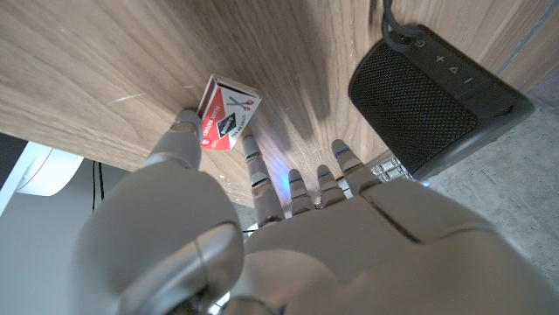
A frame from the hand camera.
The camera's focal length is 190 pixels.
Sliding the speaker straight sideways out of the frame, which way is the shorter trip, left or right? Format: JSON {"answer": "right"}
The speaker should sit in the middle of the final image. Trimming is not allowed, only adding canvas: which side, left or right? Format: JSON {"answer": "right"}
